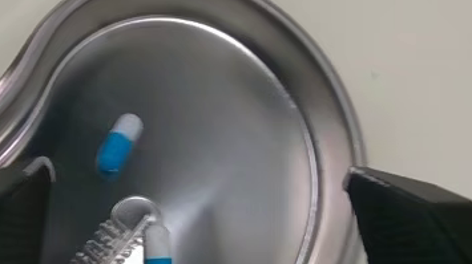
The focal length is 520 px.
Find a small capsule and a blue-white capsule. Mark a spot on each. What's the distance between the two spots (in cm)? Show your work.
Small capsule: pixel (115, 151), depth ≈ 15.8 cm
Blue-white capsule: pixel (156, 239), depth ≈ 15.9 cm
Difference across the image ≈ 3.0 cm
Depth difference = 15.9 - 15.8 = 0.1 cm
Distance = sqrt(difference across the image^2 + depth difference^2) = sqrt(3.0^2 + 0.1^2) = 3.0 cm
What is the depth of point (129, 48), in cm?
16.9
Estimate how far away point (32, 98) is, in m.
0.150
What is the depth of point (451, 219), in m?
0.072
